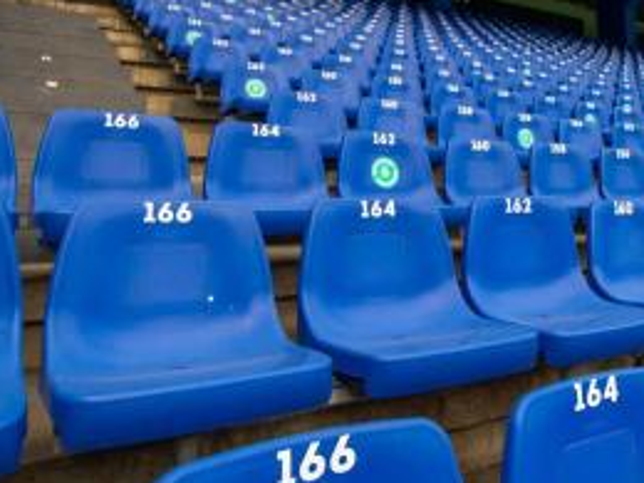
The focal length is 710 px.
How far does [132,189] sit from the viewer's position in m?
2.40

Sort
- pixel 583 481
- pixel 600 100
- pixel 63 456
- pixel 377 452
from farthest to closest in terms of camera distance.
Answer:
pixel 600 100 > pixel 63 456 > pixel 583 481 > pixel 377 452

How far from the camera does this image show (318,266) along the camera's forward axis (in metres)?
1.87

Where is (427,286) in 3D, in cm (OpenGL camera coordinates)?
(30, -12, -199)

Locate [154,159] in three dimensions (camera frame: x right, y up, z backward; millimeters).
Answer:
(-512, 278, -2454)

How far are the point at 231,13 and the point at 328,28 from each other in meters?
1.06

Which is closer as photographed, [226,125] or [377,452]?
[377,452]

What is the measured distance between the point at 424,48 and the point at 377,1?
12.9 feet

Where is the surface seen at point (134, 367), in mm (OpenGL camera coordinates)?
(-340, -232, -1540)

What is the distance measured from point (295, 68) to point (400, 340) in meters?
2.99

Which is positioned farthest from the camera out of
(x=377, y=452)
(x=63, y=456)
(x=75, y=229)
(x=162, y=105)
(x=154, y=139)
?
(x=162, y=105)

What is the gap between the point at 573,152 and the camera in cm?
319

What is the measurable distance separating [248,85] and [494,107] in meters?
1.78

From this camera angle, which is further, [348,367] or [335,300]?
[335,300]

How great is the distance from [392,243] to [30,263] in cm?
94

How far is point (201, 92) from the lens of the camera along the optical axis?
426cm

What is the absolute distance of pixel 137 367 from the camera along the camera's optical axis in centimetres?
154

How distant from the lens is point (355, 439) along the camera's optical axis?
33.3 inches

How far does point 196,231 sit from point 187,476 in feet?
3.54

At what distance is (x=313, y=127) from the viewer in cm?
337

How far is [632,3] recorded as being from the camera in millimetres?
12748

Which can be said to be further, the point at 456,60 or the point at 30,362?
the point at 456,60

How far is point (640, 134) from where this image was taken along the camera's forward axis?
4.39 metres
